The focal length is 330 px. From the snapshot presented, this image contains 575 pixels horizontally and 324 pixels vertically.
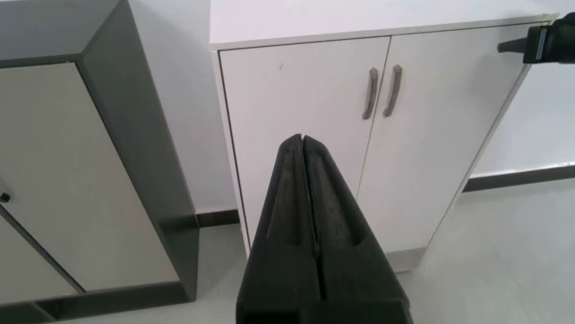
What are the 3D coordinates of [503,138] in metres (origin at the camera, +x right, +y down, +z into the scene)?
(0.753, -0.082, 1.174)

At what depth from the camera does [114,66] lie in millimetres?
556

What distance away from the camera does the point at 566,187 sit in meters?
1.32

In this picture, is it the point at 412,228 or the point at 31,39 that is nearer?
the point at 31,39

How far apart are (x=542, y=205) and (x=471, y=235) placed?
0.34 m

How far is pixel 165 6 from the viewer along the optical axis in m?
0.68

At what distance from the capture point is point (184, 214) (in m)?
0.99

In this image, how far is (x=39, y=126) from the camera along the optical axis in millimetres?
498

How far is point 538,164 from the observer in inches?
51.96

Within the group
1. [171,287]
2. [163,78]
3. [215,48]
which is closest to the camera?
[215,48]

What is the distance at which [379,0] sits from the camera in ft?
1.89

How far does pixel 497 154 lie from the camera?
4.048 feet

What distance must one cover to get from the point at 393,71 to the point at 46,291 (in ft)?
3.25

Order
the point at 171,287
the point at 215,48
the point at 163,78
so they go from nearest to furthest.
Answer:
the point at 215,48
the point at 163,78
the point at 171,287

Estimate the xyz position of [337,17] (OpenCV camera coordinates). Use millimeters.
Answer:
(76, -225, 513)

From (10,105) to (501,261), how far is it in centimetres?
135.2

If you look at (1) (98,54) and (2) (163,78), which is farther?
(2) (163,78)

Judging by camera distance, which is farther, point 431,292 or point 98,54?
point 431,292

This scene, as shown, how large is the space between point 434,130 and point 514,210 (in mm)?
850

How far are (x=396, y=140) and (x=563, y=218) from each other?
3.303ft

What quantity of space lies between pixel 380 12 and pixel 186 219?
2.544 ft

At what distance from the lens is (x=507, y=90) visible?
0.61 m

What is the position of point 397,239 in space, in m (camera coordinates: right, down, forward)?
(0.307, 0.216, 0.938)
